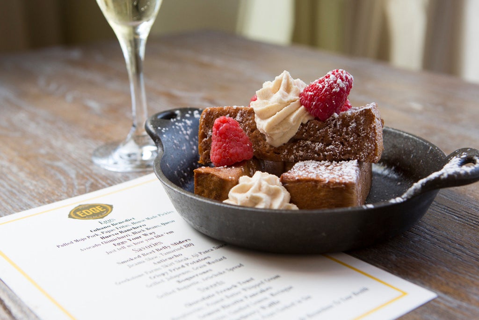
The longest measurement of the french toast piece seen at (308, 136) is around 4.1 inches.
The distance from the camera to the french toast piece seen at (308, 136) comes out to 18.8 inches.
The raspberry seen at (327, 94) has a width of 0.9 inches.
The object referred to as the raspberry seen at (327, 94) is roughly 1.2 inches long.
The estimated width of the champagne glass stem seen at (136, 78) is 0.4 inches.
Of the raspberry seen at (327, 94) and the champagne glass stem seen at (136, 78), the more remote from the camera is the champagne glass stem.
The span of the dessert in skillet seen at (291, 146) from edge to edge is 4.1 inches.
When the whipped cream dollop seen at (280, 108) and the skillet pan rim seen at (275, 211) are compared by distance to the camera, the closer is the skillet pan rim.
